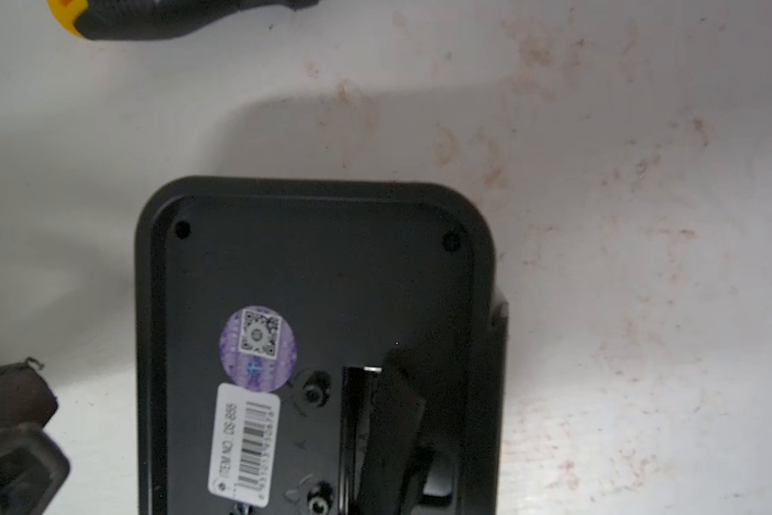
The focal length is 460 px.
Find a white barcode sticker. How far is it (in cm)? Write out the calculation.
Location: (245, 410)
Edge pixels: (237, 500), (249, 390)
Apparent size = √((249 − 237)² + (500 − 390)²) = 111 px
Actual size ≈ 3.1 cm
Distance from the camera = focal length × actual size / apparent size = 460 × 3.1 / 111 = 12.8 cm
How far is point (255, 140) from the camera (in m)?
0.160
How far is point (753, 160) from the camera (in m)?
0.135
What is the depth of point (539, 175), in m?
0.145
